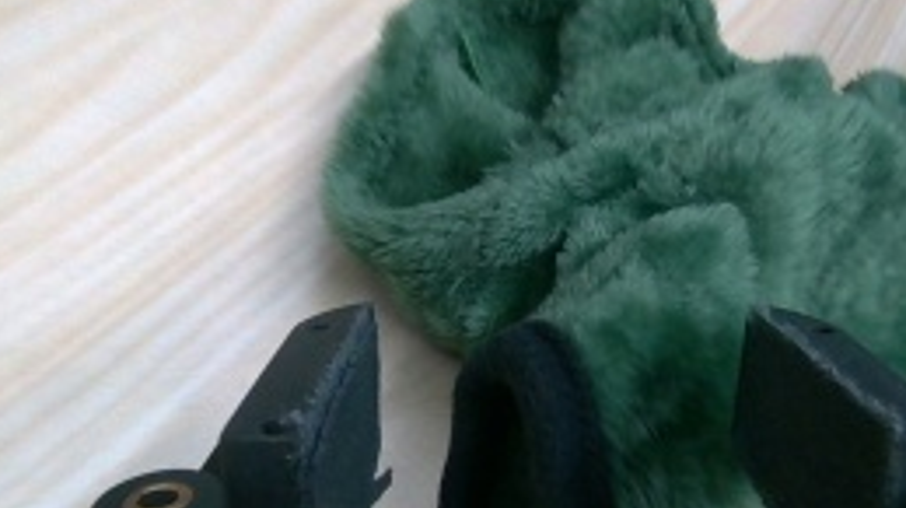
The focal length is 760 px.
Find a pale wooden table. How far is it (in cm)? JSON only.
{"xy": [15, 159], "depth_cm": 17.5}
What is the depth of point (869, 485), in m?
0.07
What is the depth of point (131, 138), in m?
0.18
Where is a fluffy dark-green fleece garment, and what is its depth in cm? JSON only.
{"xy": [732, 190], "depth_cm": 14.3}
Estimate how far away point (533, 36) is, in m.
0.20
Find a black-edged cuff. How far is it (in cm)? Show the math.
Location: (522, 492)
Edge pixels: (438, 495), (611, 475)
Apparent size = sqrt((611 - 438)**2 + (495 - 475)**2) = 174 px
Actual size ~ 3.0 cm
Distance from the camera = focal length * actual size / apparent size = 760 * 3.0 / 174 = 13.1 cm
